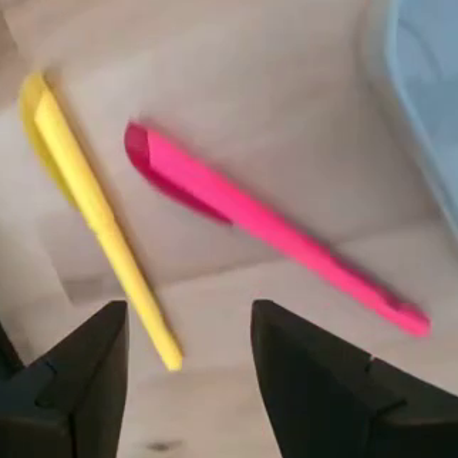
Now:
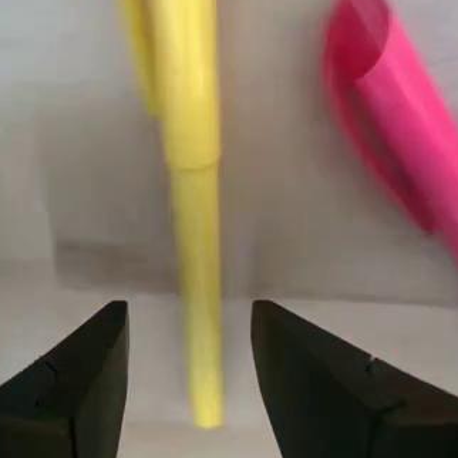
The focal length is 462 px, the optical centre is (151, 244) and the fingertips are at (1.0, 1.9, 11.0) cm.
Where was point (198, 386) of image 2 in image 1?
[158, 345]
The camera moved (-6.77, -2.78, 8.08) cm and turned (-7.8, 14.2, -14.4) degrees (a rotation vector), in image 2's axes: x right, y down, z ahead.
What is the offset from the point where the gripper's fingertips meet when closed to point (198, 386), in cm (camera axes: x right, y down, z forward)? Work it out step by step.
Match in image 1: (158, 345)
Lens distortion: small
With the camera's turn undone = (158, 345) rotated by (7.8, -14.2, 14.4) degrees = (25, 267)
Shift in x = 25 - 198 = -173 px
Pixels from centre = 25 - 151 = -126 px
Depth = (focal length * move right - pixels from centre * move ahead) / shift = (462 * (-6.77) - (-126) * 8.08) / (-173) = (-3127.74 - (-1018.08)) / (-173) = -2109.66 / (-173) = 12.2 cm
Right of the camera = (x - centre x) * depth / focal length = (198 - 151) * 12.2 / 462 = 1.2 cm
Down from the camera = (y - centre y) * depth / focal length = (386 - 244) * 12.2 / 462 = 3.7 cm
From the fingertips = (right, down, depth) - fingertips = (1.2, 3.7, 12.2) - (1.0, 1.9, 11.0) = (0.2, 1.8, 1.2) cm
Between the fingers? no
